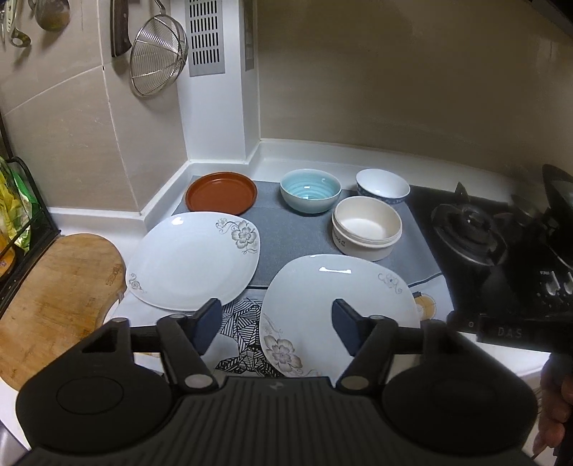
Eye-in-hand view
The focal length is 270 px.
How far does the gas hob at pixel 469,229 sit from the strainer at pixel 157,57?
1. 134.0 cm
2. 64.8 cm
2
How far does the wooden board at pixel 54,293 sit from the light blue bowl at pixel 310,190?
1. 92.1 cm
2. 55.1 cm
2
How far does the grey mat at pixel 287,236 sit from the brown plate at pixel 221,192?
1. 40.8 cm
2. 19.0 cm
2
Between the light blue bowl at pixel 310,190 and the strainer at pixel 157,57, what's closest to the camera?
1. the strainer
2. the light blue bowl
1
